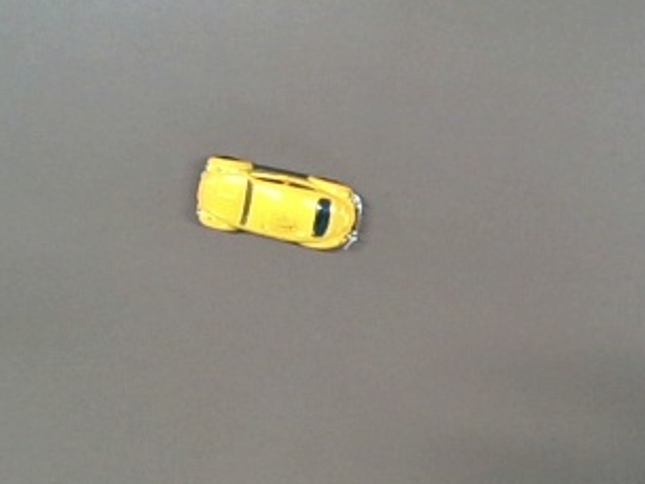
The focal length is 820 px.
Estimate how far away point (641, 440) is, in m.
0.575
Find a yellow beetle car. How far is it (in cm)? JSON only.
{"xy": [273, 203], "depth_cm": 52.7}
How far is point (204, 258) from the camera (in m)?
0.571
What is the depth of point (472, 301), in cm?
56.7
